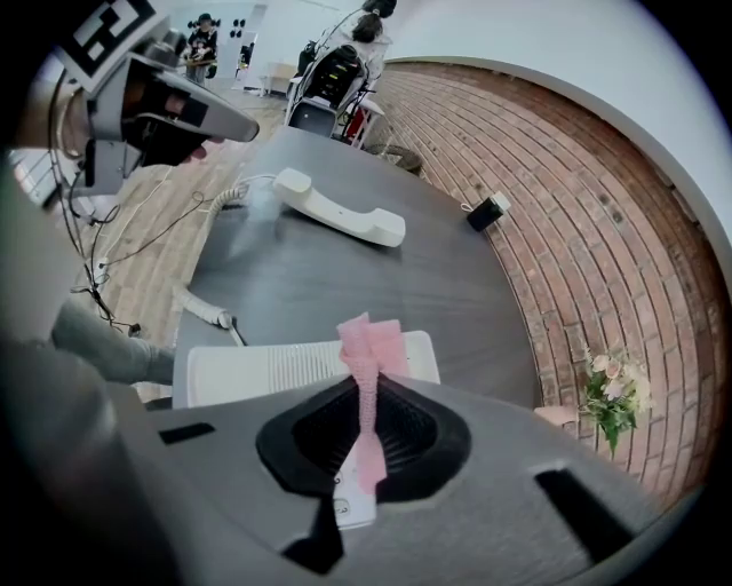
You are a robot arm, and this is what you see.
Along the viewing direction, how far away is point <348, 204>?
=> 29.4 cm, roughly.
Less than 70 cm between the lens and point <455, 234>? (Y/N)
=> Y
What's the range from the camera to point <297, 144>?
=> Estimated at 31.7 cm.
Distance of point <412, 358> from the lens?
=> It's 14.0 cm away.
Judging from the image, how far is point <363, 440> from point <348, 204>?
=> Around 32.5 cm.
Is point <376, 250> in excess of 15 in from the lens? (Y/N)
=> N
